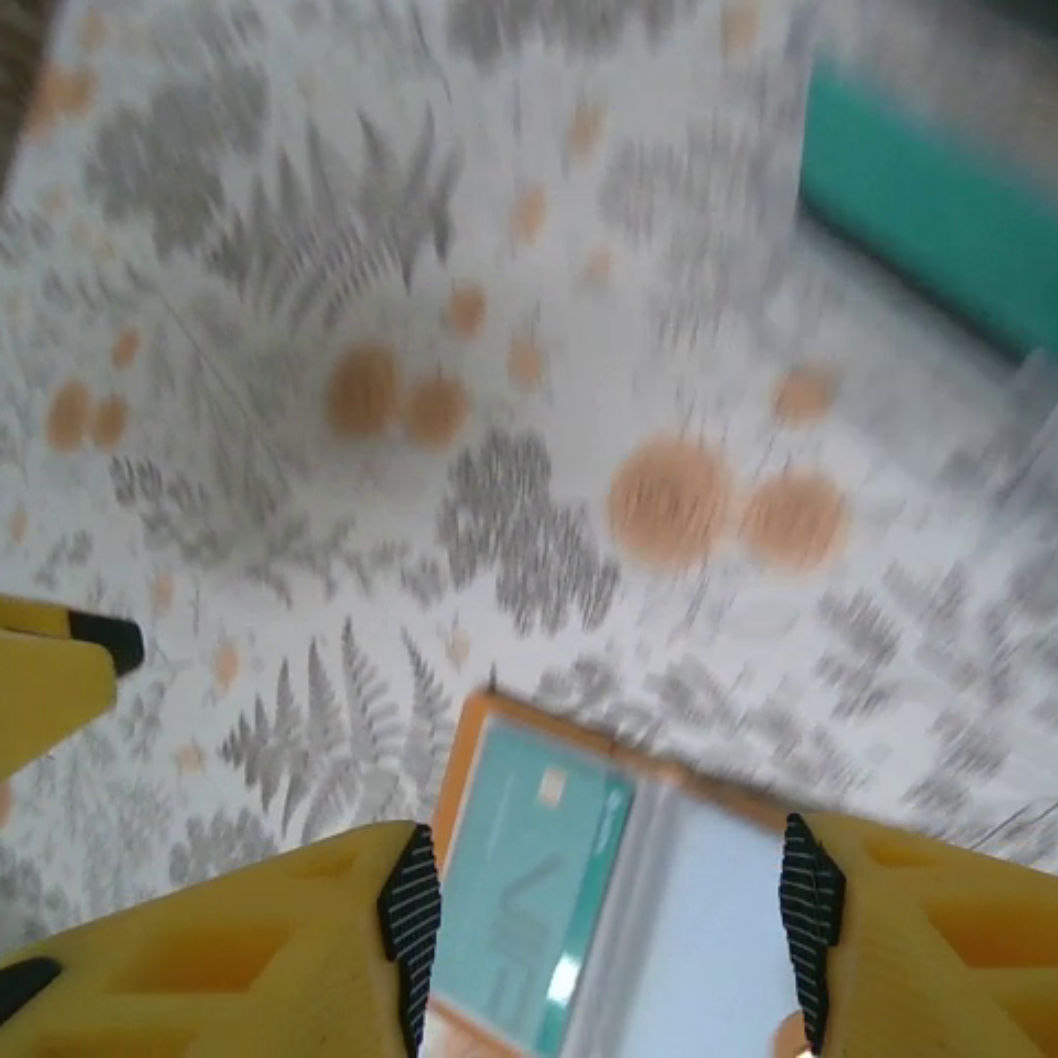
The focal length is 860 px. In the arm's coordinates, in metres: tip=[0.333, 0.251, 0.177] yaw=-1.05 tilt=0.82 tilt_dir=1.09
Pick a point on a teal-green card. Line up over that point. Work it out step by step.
Teal-green card: pixel (541, 825)
Going straight down, the gripper lands at: (902, 775)
Offset right in the image ≈ -0.108 m
Offset up in the image ≈ -0.015 m
Image right, in the arm's axes = (cos(yaw), sin(yaw)) = (cos(-1.05), sin(-1.05)) = (0.498, -0.867)
Image up, in the arm's axes = (-sin(yaw), cos(yaw)) = (0.867, 0.498)
Move = offset right · image right + offset up · image up = -0.108 · (0.498, -0.867) + (-0.015) · (0.867, 0.498) = (-0.067, 0.086) m
Target = tip + move = (0.333, 0.251) + (-0.067, 0.086) = (0.266, 0.337) m
Distance to move = √((-0.067)² + 0.086²) = 0.109 m
Lined up to begin with (within 0.02 m)? 0.109 ≥ 0.02, so no
